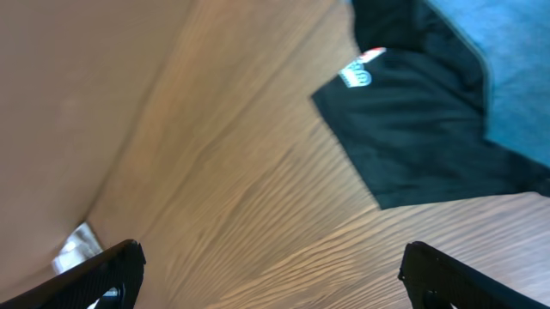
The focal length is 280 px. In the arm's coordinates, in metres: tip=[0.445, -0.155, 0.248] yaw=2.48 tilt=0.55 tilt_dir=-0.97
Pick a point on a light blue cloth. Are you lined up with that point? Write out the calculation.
Light blue cloth: at (503, 27)
Spot straight below the gripper: (389, 134)
Error right in the image: about 0.074 m
Error up in the image: about 0.096 m
Image right, in the arm's axes = (cos(yaw), sin(yaw)) = (cos(2.48), sin(2.48)) = (-0.789, 0.614)
Image up, in the arm's axes = (-sin(yaw), cos(yaw)) = (-0.614, -0.789)
Move = error right * image right + error up * image up = 0.074 * (-0.789, 0.614) + 0.096 * (-0.614, -0.789) = (-0.117, -0.030) m
Goal = tip + move = (0.445, -0.155) + (-0.117, -0.030) = (0.328, -0.185) m
Distance to move = sqrt((-0.117)^2 + (-0.030)^2) = 0.121 m
Lined up (within 0.02 m)? 0.121 >= 0.02, so no
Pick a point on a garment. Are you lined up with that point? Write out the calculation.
Garment: at (404, 115)
Spot straight below the gripper: (389, 134)
Error right in the image: about 0.012 m
Error up in the image: about 0.022 m
Image right, in the arm's axes = (cos(yaw), sin(yaw)) = (cos(2.48), sin(2.48)) = (-0.789, 0.614)
Image up, in the arm's axes = (-sin(yaw), cos(yaw)) = (-0.614, -0.789)
Move = error right * image right + error up * image up = 0.012 * (-0.789, 0.614) + 0.022 * (-0.614, -0.789) = (-0.023, -0.010) m
Goal = tip + move = (0.445, -0.155) + (-0.023, -0.010) = (0.422, -0.165) m
Distance to move = sqrt((-0.023)^2 + (-0.010)^2) = 0.025 m
Lined up (within 0.02 m)? 0.025 >= 0.02, so no
